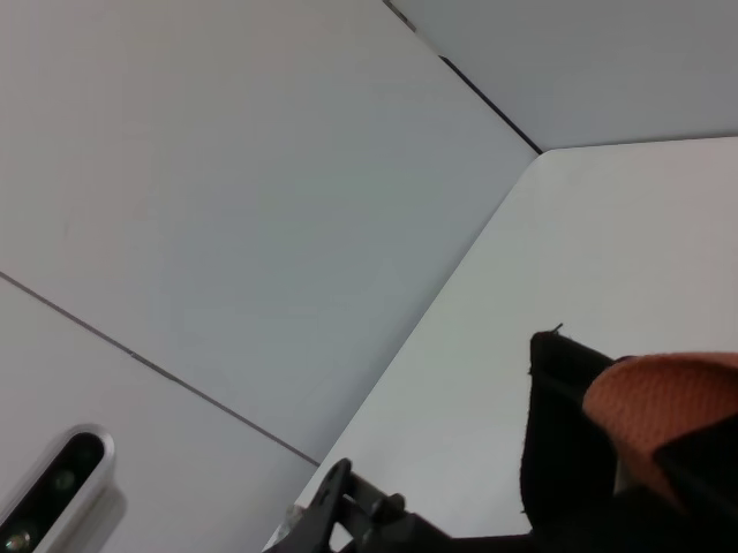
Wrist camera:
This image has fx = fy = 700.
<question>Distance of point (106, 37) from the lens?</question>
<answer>578 mm</answer>
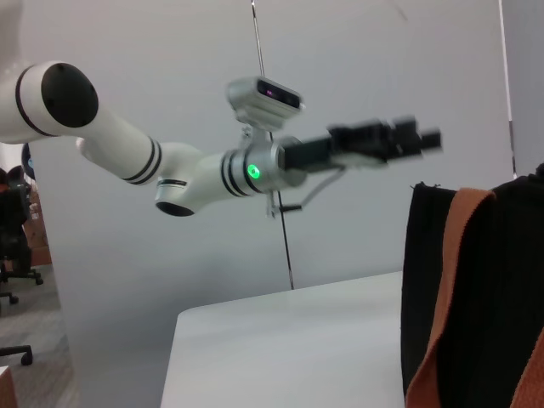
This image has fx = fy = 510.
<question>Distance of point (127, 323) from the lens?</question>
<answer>842 mm</answer>
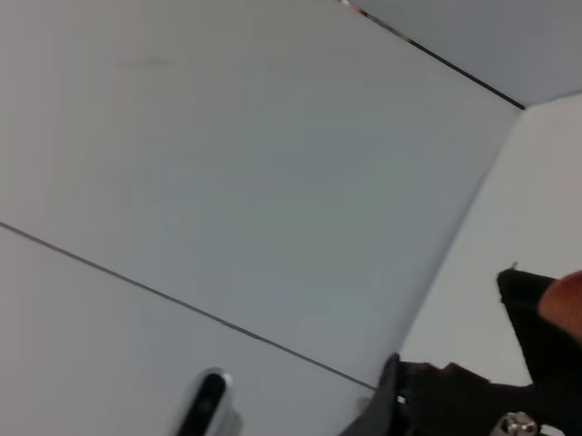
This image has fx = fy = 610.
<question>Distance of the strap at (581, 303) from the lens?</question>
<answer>224 mm</answer>
